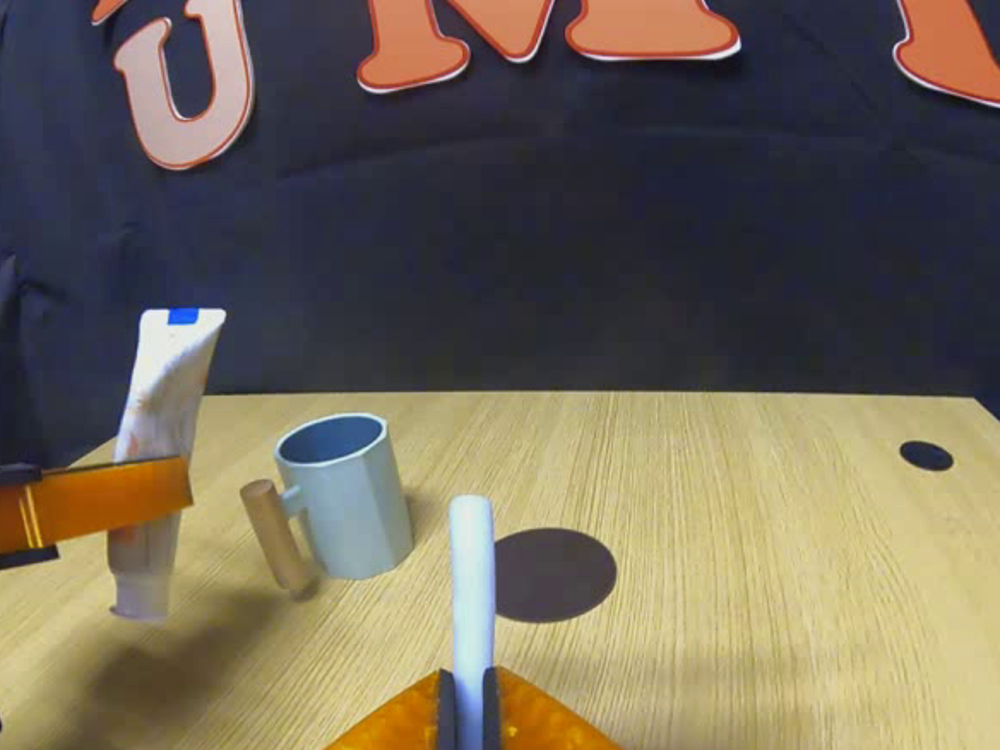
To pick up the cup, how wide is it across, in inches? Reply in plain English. Roughly 4.1 inches.
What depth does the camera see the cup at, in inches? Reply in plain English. Estimated at 13.6 inches.
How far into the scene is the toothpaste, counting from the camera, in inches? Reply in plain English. About 9.2 inches.
